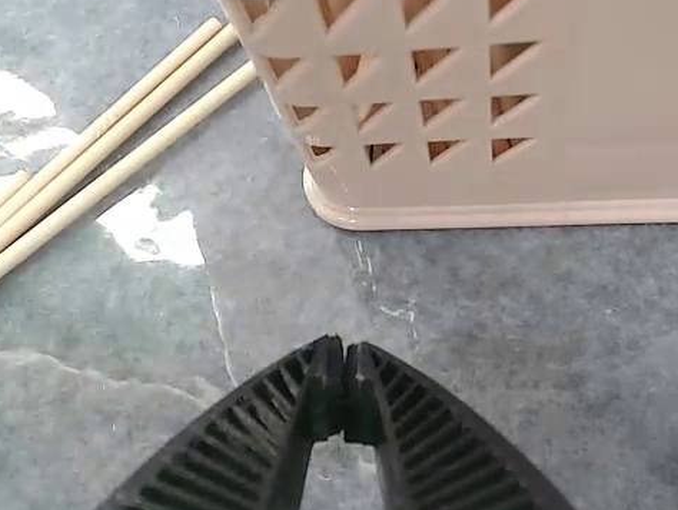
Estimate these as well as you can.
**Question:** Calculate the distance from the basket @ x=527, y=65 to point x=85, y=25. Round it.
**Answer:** About 20 centimeters.

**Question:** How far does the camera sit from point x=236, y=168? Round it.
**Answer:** About 21 centimeters.

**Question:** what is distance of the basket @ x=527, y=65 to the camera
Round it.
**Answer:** About 13 centimeters.

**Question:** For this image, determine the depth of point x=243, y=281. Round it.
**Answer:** About 19 centimeters.

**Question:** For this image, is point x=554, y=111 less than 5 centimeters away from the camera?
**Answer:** No.

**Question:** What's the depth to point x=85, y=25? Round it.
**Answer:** About 26 centimeters.

